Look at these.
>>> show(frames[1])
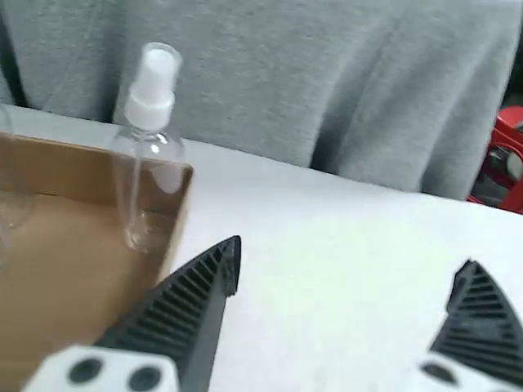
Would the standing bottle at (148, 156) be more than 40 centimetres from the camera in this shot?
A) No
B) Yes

A)

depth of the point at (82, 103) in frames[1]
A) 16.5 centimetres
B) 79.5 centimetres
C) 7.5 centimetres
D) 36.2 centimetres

D)

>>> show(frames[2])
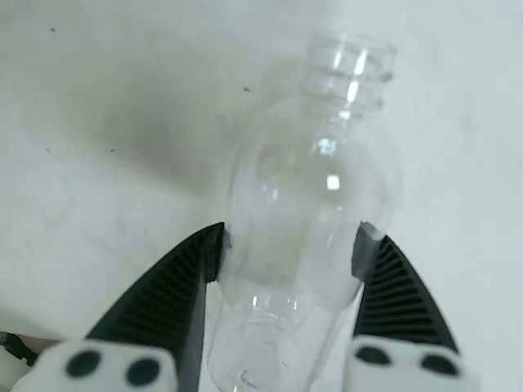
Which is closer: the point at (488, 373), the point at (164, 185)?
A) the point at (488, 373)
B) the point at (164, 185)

B)

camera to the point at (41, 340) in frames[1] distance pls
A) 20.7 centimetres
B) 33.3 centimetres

A)

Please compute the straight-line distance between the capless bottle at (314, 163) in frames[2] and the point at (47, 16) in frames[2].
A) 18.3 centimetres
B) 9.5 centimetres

B)

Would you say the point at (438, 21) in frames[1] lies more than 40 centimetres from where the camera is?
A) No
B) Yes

A)

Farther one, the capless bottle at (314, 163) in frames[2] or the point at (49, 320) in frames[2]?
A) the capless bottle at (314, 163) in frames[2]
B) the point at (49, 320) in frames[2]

B)

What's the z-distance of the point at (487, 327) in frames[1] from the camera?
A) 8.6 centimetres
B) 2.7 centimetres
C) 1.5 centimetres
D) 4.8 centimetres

A)

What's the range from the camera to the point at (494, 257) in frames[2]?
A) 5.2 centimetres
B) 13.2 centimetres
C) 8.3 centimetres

B)

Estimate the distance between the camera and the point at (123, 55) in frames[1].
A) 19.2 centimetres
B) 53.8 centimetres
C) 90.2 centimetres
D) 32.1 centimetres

D)

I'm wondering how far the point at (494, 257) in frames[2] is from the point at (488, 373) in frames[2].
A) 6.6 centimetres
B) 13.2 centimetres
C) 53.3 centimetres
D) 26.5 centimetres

A)

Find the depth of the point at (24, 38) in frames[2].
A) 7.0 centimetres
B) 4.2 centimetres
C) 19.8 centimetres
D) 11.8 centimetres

D)

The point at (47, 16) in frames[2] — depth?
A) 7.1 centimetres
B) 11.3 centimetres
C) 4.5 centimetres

B)

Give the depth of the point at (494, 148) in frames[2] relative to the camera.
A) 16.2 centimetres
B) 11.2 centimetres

B)

